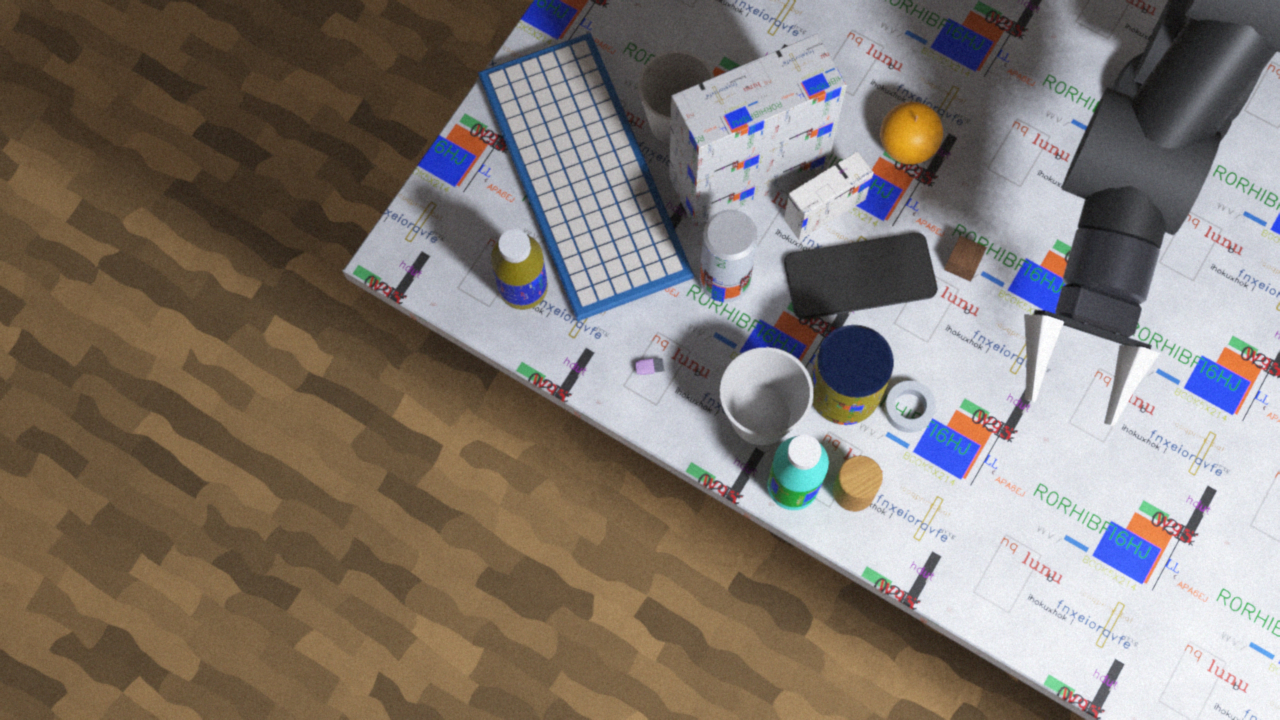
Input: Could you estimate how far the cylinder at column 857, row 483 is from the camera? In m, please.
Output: About 1.72 m from the camera.
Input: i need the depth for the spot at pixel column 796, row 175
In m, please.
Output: 1.87 m from the camera.
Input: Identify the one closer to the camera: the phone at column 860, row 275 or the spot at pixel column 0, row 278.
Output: I'd say the phone at column 860, row 275.
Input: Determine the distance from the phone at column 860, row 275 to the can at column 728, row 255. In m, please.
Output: Best guess: 0.19 m.
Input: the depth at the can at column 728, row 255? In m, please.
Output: Its depth is about 1.72 m.
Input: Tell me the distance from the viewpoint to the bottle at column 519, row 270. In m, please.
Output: Its depth is about 1.75 m.
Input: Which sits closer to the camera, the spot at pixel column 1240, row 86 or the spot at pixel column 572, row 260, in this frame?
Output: The spot at pixel column 1240, row 86 is nearer the lens.
